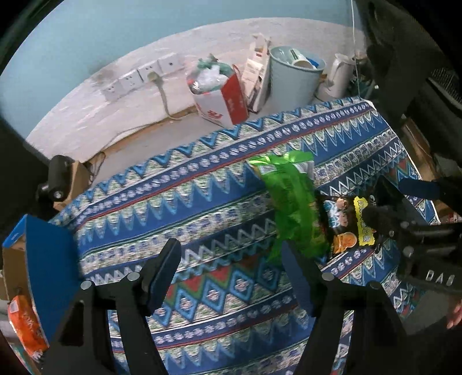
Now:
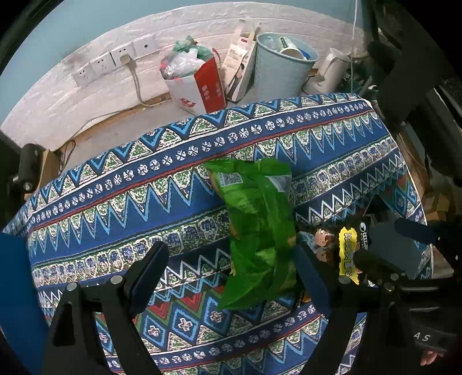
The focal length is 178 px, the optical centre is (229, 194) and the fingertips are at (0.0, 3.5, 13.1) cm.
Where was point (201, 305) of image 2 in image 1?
[228, 276]
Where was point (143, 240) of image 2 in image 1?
[191, 223]
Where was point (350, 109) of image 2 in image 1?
[355, 110]
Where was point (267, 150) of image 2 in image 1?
[295, 146]
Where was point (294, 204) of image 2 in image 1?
[319, 184]
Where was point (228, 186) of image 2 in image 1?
[266, 174]
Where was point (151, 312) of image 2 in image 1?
[184, 286]
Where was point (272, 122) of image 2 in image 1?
[297, 125]
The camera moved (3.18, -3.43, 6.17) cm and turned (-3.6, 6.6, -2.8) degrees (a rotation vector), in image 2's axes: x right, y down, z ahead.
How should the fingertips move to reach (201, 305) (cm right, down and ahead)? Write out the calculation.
In image 1: (228, 276)
Lens distortion: too large to triangulate
Estimated depth ≈ 14.8 cm
Right of the camera ≈ -2.7 cm
Down from the camera ≈ 10.9 cm
From the fingertips = (right, down, depth) − fingertips = (-2.7, 10.9, 14.8) − (0.0, 3.5, 13.1) = (-2.7, 7.4, 1.7) cm
If I closed now, would that point be between the fingertips? no
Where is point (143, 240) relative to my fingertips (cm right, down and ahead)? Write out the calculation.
In image 1: (191, 223)
Lens distortion: too large to triangulate
Estimated depth ≈ 16.0 cm
Right of the camera ≈ -8.7 cm
Down from the camera ≈ 4.6 cm
From the fingertips = (right, down, depth) − fingertips = (-8.7, 4.6, 16.0) − (0.0, 3.5, 13.1) = (-8.7, 1.1, 2.9) cm
If I closed now, would that point be between the fingertips? no
